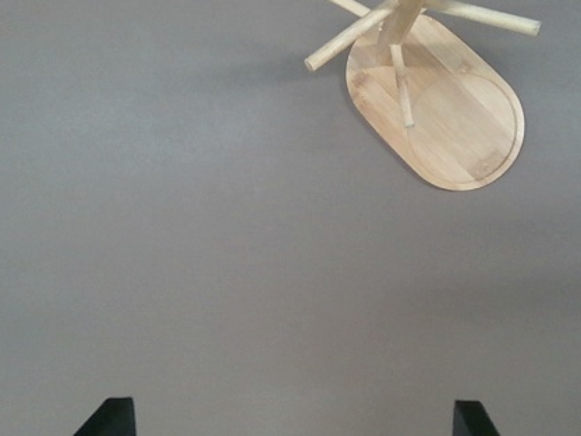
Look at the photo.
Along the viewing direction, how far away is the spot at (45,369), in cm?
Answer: Approx. 67.2 centimetres
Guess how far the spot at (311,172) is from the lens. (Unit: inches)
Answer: Approx. 24.3 inches
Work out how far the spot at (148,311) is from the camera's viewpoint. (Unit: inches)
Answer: Approx. 25.7 inches
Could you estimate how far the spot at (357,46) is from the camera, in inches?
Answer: Approx. 23.1 inches
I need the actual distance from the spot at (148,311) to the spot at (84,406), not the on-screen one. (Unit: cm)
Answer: Approx. 14.8 centimetres
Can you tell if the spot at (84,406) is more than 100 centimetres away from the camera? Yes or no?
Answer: No
